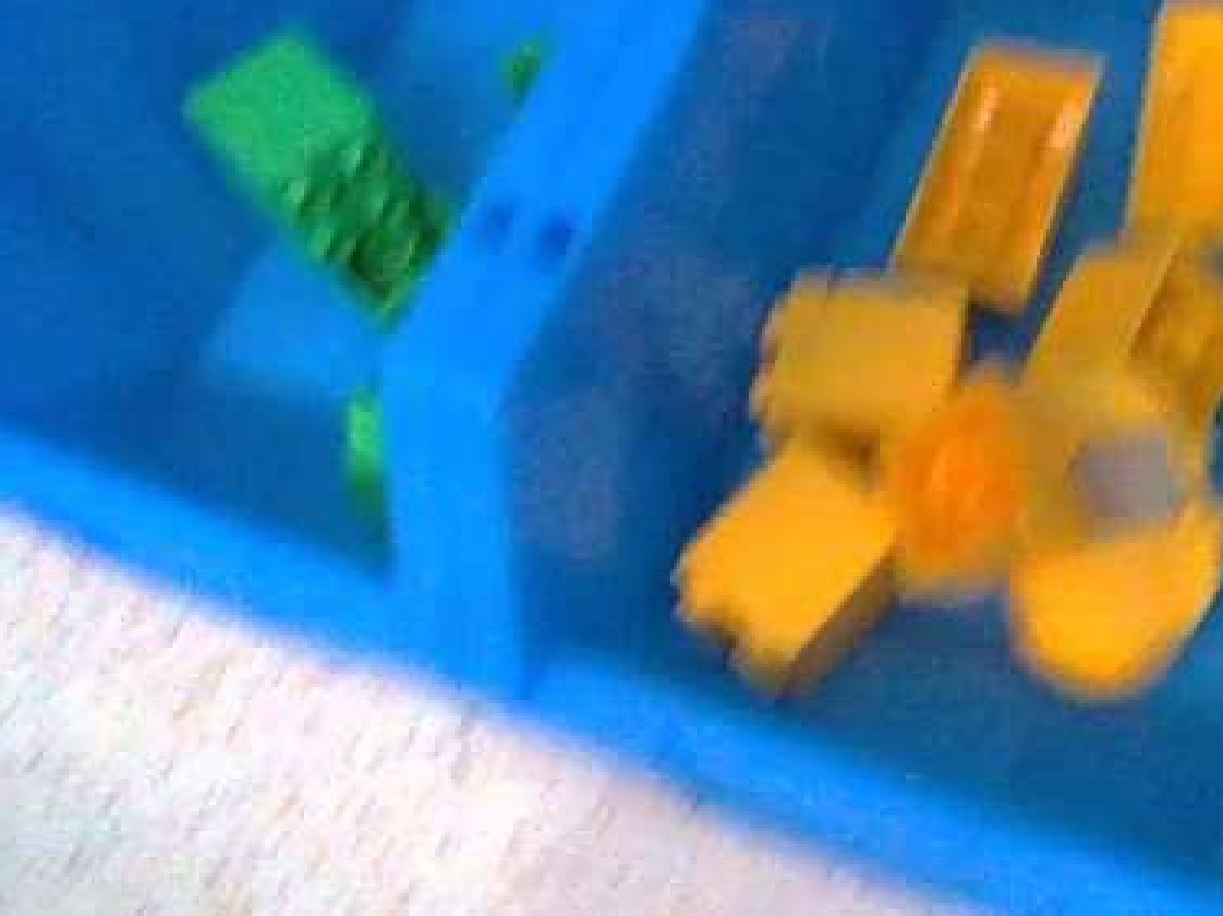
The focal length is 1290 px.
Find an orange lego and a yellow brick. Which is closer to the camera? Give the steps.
Orange lego: at (999, 175), depth ≈ 29.7 cm
Yellow brick: at (789, 574), depth ≈ 25.7 cm
Comparison: 25.7 < 29.7
Answer: yellow brick
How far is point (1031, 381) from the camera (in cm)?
26.5
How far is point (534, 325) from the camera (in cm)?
19.5
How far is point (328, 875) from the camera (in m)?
0.287
